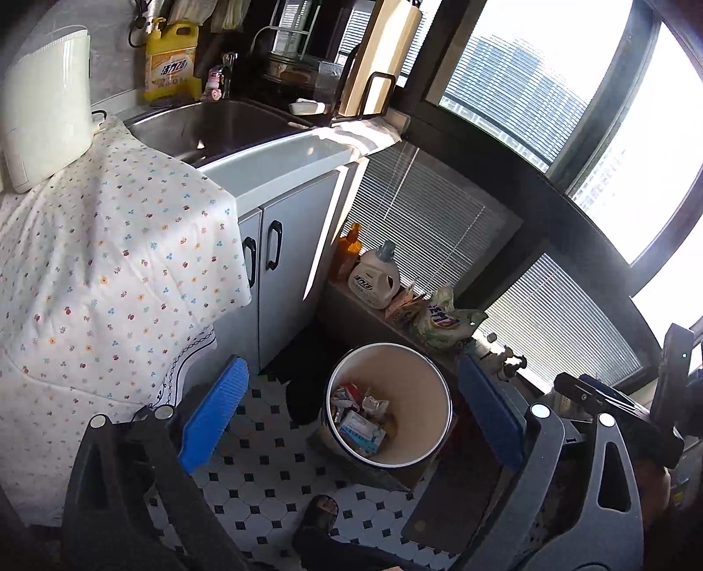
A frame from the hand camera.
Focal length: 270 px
Checking: how far is the point at (434, 348) from my camera right now? (Unit: centimeters) No need to be exact.
It's roughly 86cm from the lens.
Checking: how far is the point at (167, 165) from my camera right now? (Unit: centimeters) No need to be exact.
It's roughly 27cm from the lens.
Checking: how far is the point at (193, 462) from my camera right now? (Unit: centimeters) No need to be exact.
It's roughly 6cm from the lens.
Checking: how far is the point at (240, 316) from my camera right now? (Unit: centimeters) No need to be exact.
It's roughly 54cm from the lens.
Checking: how far is the point at (139, 201) from my camera right now? (Unit: centimeters) No need to be exact.
It's roughly 23cm from the lens.
Checking: how far is the point at (333, 463) from my camera right now? (Unit: centimeters) No need to be exact.
It's roughly 86cm from the lens.
Tell me how far into the scene the point at (369, 149) sits, measured from the camera. (Unit: centimeters) No need to be exact.
I'd say 49cm.
In three-dimensional space, how far apart are the point at (240, 316) and the point at (333, 463)? (Unit: centimeters) No need to be exact.
I get 71cm.
